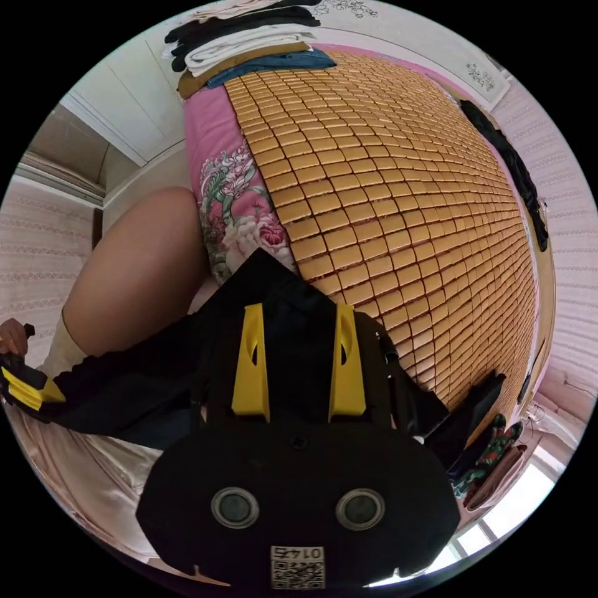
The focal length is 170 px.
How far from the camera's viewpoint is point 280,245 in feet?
0.708

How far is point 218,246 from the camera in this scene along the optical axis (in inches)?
9.37

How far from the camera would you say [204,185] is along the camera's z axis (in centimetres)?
22.2

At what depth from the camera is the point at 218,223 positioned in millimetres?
229

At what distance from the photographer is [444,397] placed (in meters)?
0.254

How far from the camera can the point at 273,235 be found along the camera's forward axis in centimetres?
21.4

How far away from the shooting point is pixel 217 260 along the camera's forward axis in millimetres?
241
